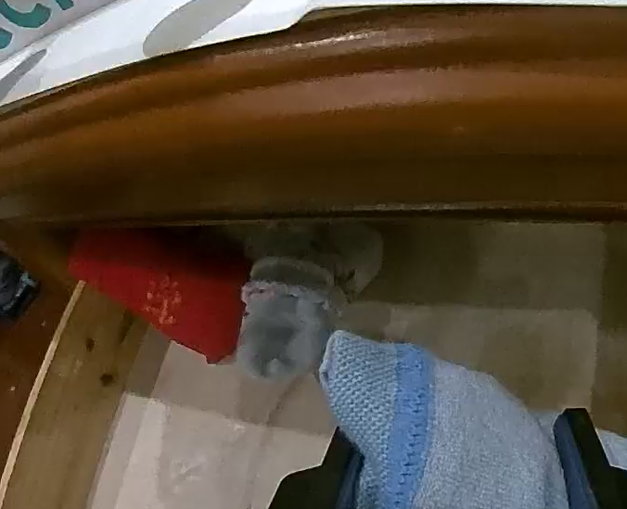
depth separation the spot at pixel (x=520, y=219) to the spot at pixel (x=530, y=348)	11cm
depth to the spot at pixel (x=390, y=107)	10cm
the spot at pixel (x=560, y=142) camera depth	9cm
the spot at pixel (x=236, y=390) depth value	35cm
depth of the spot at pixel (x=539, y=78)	9cm
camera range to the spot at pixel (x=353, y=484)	9cm
